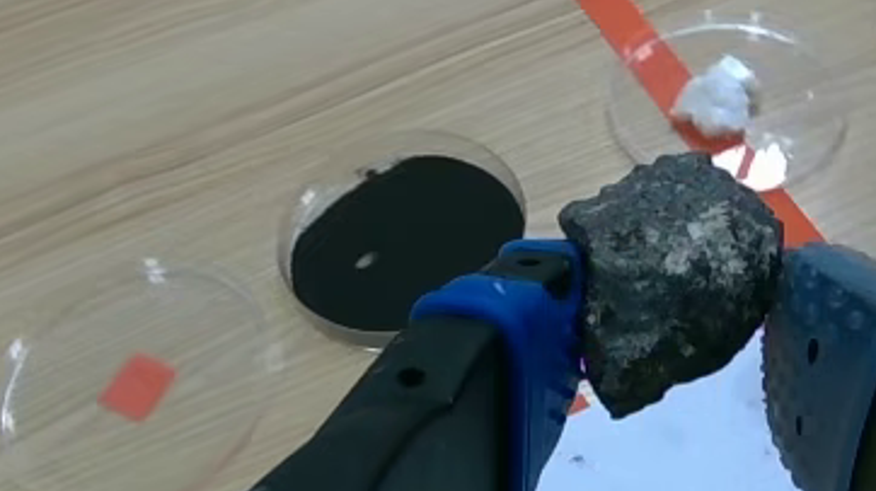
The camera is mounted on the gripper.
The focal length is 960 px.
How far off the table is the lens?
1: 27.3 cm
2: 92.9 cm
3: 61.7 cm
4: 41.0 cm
1
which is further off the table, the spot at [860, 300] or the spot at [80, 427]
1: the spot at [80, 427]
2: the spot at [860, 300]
2
